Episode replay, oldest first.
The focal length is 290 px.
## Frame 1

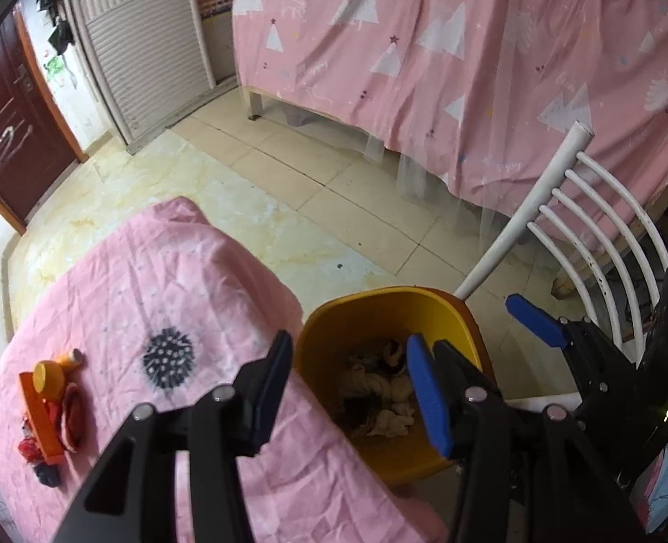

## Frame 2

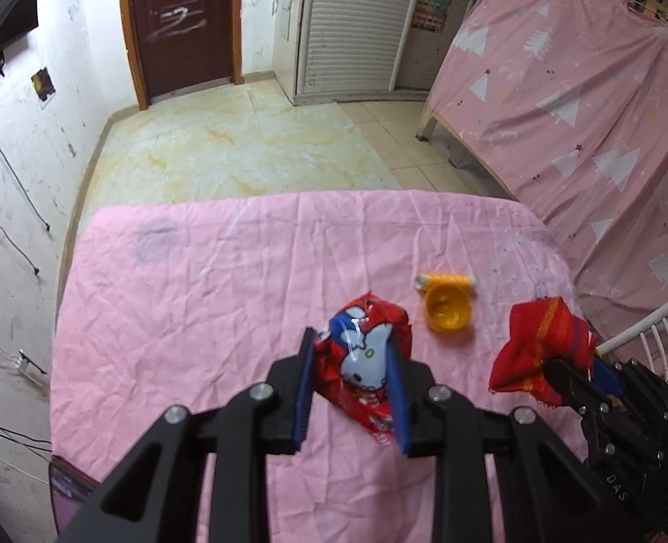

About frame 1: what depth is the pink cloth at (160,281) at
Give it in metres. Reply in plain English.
That's 0.218 m.
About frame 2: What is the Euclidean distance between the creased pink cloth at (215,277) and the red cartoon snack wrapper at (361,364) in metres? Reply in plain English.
Looks like 0.167 m.
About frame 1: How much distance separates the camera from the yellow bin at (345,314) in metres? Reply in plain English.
Roughly 0.351 m.
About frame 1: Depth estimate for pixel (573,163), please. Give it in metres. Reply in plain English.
I'd estimate 0.253 m.
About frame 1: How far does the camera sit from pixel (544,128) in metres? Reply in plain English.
I'd say 0.682 m.
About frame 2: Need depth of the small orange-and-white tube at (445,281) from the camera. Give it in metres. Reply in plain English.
I'd estimate 0.231 m.
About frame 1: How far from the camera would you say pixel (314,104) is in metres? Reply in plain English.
Pixel (314,104) sits about 1.149 m away.
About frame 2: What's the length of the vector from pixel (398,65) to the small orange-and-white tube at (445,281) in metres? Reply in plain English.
2.110 m
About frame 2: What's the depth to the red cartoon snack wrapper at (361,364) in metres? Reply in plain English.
Roughly 0.104 m.
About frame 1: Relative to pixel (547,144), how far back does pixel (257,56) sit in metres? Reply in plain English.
0.410 m.
